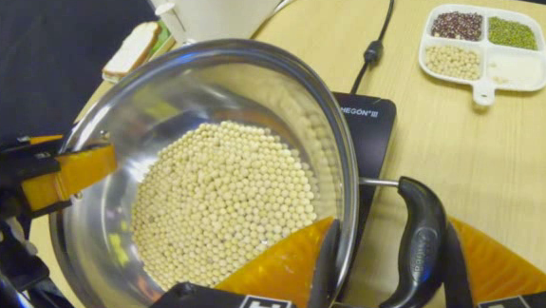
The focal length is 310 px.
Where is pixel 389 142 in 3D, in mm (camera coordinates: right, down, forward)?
(91, -10, 225)

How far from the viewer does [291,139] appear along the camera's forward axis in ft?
0.754

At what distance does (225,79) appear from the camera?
23.9cm

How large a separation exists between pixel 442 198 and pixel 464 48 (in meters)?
0.207

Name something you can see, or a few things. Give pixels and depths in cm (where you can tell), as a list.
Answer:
- power cord [375,46]
- divided bean tray [484,44]: 26.9 cm

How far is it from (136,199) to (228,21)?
0.901 ft

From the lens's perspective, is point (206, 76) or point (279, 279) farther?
point (206, 76)

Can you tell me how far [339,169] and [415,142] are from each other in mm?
164

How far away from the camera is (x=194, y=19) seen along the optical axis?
1.167 feet

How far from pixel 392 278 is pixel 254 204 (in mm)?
130

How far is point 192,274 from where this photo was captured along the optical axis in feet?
0.702

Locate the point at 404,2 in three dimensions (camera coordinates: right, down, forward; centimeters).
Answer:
(18.6, -26.0, 37.4)

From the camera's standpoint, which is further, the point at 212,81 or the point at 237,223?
the point at 212,81

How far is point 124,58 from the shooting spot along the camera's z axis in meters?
0.475

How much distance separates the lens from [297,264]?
112 millimetres

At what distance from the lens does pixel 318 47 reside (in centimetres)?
38.1

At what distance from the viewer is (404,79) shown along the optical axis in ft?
1.021

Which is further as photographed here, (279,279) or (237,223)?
(237,223)
